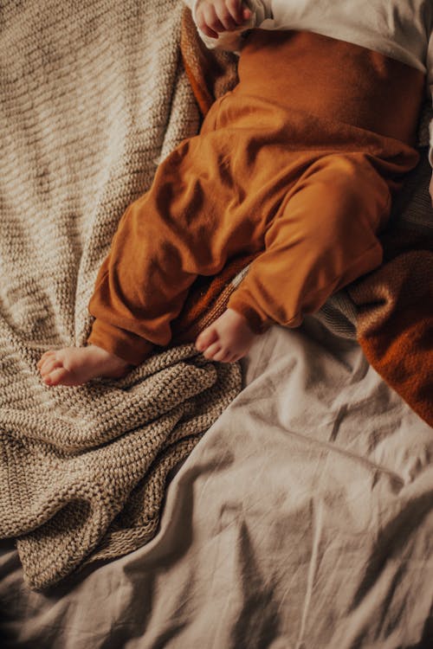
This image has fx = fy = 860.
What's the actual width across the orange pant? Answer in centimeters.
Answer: Around 19.2 centimeters, I'd say.
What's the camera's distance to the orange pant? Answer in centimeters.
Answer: Looks like 76.0 centimeters.
